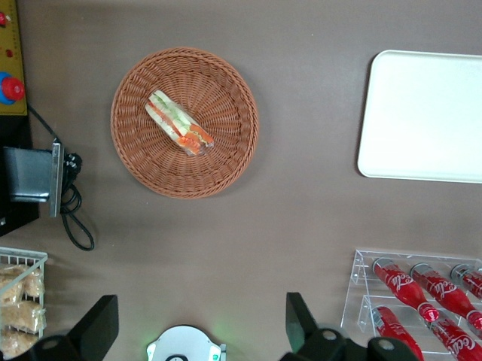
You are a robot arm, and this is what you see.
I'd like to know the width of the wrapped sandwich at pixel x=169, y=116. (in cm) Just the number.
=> 5.4
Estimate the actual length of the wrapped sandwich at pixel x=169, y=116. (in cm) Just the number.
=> 15.0
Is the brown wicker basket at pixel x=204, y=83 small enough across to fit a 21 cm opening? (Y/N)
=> N
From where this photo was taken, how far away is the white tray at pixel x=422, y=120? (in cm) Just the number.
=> 62.3
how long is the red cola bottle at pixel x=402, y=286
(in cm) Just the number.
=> 17.0
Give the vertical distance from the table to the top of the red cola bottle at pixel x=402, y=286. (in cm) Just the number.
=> 17.4
